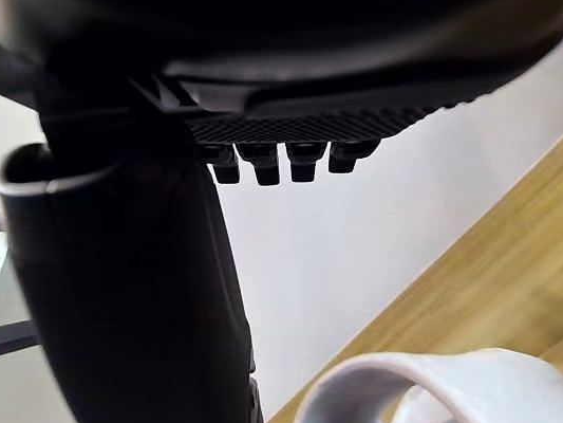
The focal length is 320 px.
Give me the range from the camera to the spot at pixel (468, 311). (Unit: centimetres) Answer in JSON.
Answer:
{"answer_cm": 20.0}
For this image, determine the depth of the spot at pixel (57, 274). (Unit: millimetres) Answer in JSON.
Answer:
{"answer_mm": 47}
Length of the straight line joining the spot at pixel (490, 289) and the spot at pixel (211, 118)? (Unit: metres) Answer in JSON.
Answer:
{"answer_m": 0.204}
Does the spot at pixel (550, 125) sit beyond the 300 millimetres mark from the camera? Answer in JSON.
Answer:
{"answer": false}
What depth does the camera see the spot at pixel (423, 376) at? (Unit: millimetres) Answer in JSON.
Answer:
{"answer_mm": 116}
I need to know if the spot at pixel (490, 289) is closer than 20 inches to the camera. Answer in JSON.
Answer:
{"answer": true}
